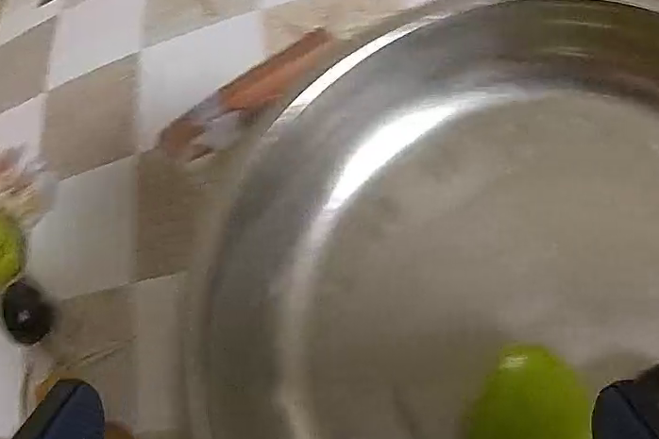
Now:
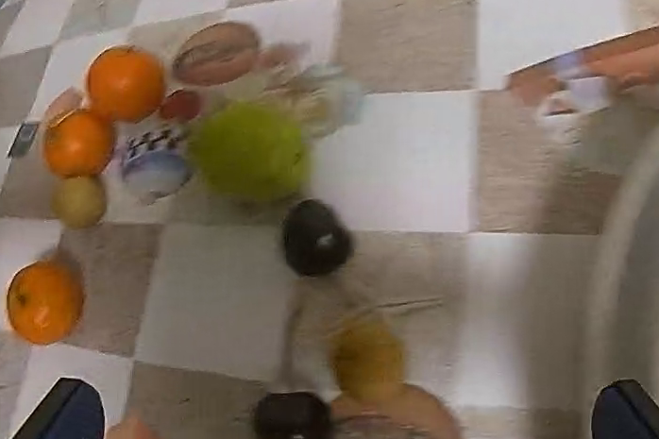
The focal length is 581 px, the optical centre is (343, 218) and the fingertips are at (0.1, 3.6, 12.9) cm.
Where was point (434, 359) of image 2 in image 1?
[121, 397]
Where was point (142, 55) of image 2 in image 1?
out of view
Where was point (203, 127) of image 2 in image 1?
out of view
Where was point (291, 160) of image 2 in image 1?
out of view
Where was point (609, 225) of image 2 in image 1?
[194, 257]
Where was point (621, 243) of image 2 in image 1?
[200, 272]
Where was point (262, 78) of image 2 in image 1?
out of view
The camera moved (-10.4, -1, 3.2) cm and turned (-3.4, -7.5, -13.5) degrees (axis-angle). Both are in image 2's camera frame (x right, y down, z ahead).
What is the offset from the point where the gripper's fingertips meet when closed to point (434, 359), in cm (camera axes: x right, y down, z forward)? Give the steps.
Match in image 1: (121, 397)
Lens distortion: too large to triangulate
Depth ≈ 19.4 cm
Right of the camera = (x - centre x) * depth / focal length = (434 - 343) * 19.4 / 581 = 3.0 cm
Down from the camera = (y - centre y) * depth / focal length = (359 - 218) * 19.4 / 581 = 4.7 cm
Offset = (right, down, depth) - fingertips = (3.0, 4.7, 19.4) - (0.1, 3.6, 12.9) = (2.9, 1.1, 6.5) cm
Between the fingers? no
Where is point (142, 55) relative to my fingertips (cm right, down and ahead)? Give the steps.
Match in image 1: out of view, so can't triangulate
Depth ≈ 26.6 cm
Right of the camera ≈ -9.9 cm
Down from the camera ≈ -8.1 cm
Offset = (right, down, depth) - fingertips = (-9.9, -8.1, 26.6) - (0.1, 3.6, 12.9) = (-10.0, -11.7, 13.7) cm
Between the fingers? no
